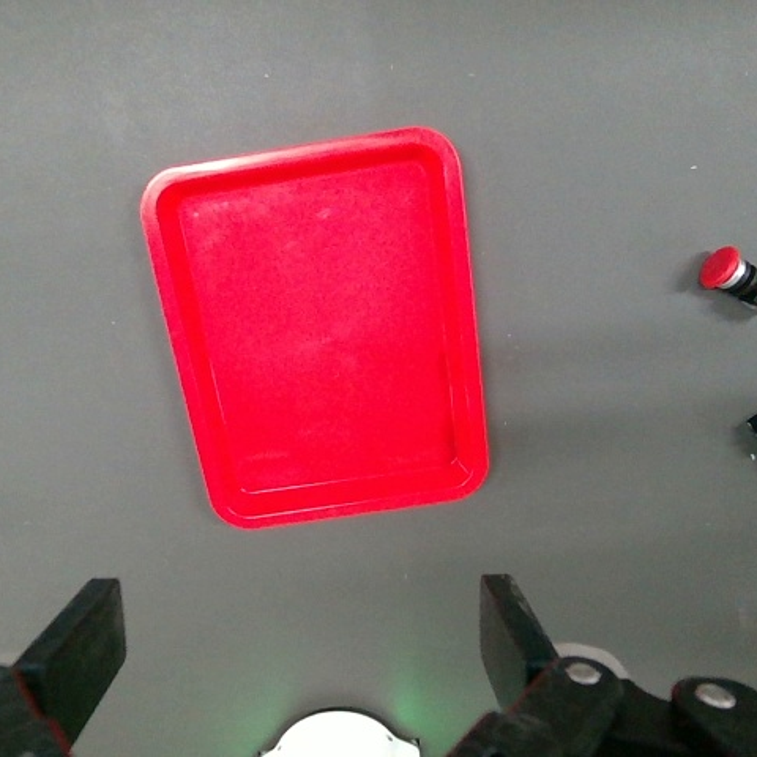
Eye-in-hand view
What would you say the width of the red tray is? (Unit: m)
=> About 0.266 m
